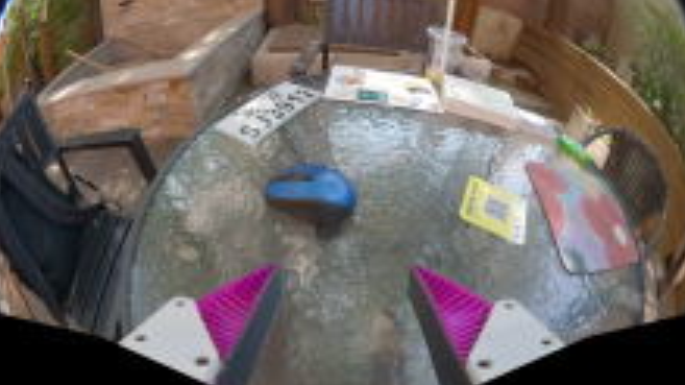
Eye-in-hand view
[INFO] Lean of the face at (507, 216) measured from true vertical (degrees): 89
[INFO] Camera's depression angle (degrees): 47
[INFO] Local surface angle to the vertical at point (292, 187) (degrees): 63
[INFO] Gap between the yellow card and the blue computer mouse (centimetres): 12
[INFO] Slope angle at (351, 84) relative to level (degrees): 1
